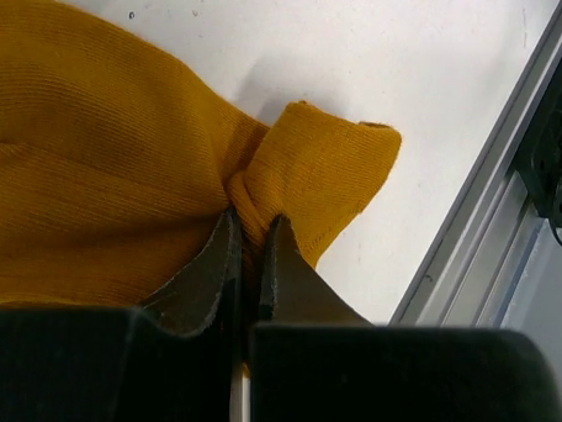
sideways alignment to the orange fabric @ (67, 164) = left by 0.049 m
